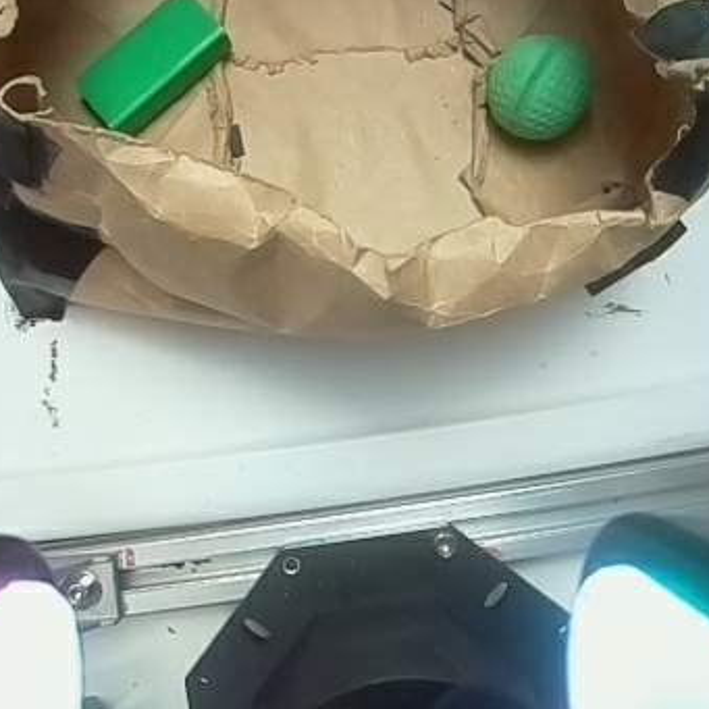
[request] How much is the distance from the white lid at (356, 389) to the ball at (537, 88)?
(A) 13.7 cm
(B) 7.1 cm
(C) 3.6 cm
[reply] (A)
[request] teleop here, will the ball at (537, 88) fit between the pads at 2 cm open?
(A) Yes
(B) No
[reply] (B)
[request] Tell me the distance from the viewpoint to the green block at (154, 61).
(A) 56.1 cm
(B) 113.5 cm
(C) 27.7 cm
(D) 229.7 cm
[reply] (C)
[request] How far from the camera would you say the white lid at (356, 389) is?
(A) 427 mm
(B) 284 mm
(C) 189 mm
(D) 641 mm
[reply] (B)
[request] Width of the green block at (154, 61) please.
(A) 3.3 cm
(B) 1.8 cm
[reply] (A)
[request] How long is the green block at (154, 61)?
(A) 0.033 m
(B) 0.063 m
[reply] (B)
